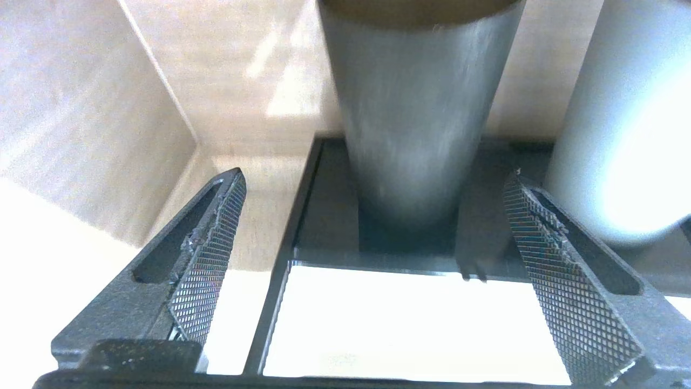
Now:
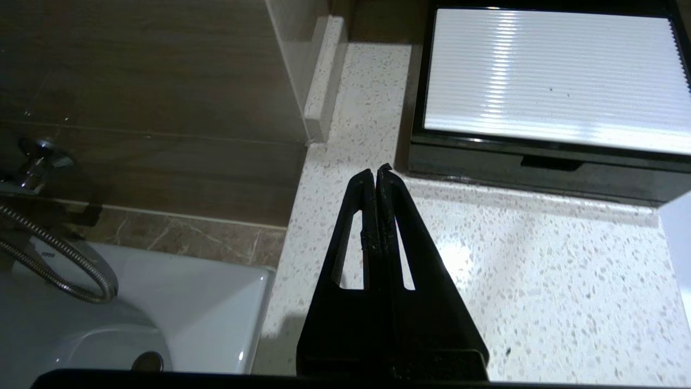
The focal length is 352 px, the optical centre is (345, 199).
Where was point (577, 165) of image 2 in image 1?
out of view
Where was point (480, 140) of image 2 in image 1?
out of view
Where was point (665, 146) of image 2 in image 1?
out of view
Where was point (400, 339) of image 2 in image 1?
on the gripper
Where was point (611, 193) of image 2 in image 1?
out of view
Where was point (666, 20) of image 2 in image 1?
out of view
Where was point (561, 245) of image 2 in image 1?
out of view
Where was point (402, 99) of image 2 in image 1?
out of view
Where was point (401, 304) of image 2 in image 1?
on the gripper
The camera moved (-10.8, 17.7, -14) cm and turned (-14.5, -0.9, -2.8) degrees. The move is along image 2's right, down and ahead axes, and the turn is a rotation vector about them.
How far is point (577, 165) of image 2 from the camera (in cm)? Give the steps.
Same point in image 1: out of view, so can't triangulate
Estimated depth ≈ 27.5 cm
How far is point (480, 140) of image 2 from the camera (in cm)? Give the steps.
Same point in image 1: out of view, so can't triangulate
Estimated depth ≈ 27.0 cm
